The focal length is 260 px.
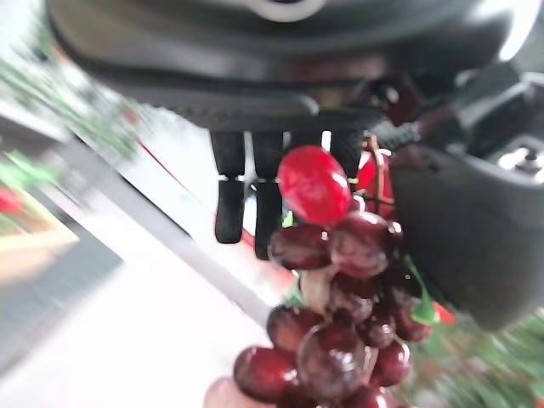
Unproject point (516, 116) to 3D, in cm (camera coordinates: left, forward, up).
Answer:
(-5.1, 5.9, 2.1)

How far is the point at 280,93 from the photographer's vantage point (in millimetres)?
57

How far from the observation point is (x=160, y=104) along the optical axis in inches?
2.33

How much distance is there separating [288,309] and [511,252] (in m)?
0.068

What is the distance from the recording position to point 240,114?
0.074 m

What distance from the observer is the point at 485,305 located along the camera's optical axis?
0.076 m

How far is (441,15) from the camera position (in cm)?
4.4

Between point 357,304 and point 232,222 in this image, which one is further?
point 232,222

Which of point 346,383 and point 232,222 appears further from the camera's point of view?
point 232,222

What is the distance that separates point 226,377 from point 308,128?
9.3 centimetres

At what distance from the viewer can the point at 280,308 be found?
0.317ft

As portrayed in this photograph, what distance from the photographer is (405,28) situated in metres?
0.046

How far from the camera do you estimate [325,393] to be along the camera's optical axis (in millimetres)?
84

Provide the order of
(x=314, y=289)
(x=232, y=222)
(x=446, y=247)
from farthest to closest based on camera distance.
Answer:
(x=232, y=222) > (x=314, y=289) > (x=446, y=247)

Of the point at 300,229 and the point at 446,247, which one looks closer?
the point at 446,247

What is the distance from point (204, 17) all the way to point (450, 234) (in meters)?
0.071

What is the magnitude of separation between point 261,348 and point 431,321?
6.6cm

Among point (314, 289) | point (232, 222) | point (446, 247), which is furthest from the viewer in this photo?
point (232, 222)

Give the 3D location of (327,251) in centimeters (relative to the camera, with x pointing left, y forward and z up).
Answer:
(-1.4, 8.6, -1.3)

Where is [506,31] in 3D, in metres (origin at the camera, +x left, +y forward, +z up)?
(-0.039, 0.046, 0.032)

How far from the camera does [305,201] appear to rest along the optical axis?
0.094 metres

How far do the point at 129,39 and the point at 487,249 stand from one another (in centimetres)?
8.5

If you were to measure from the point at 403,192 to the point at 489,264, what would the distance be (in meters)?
0.027
